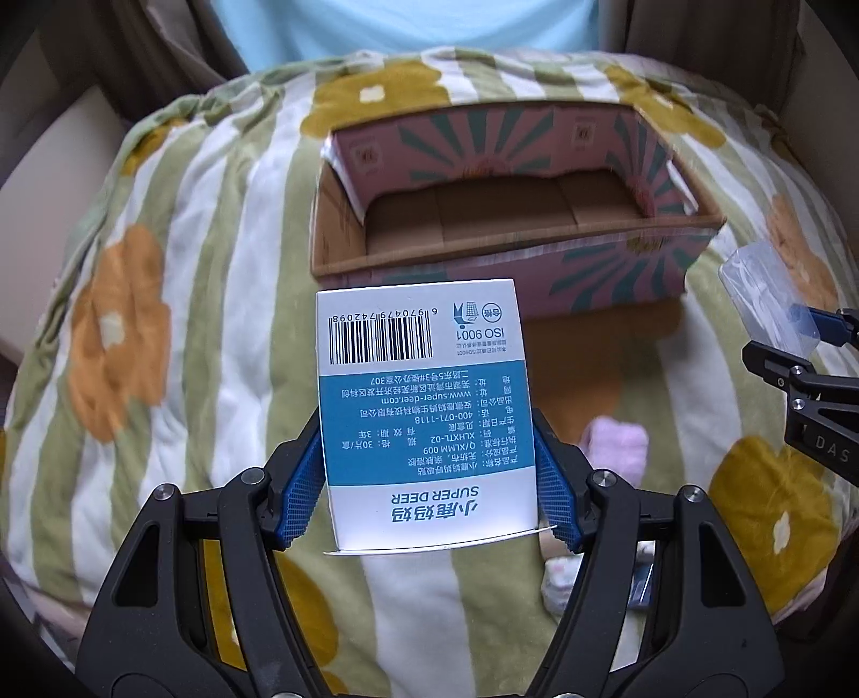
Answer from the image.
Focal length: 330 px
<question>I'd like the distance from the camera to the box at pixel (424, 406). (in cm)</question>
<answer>9.9 centimetres.</answer>
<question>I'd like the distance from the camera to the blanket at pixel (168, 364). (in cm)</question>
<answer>28.7 centimetres.</answer>
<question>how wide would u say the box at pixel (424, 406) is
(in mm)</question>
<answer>66 millimetres.</answer>
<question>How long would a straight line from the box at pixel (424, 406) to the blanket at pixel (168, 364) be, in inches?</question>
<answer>13.6 inches.</answer>
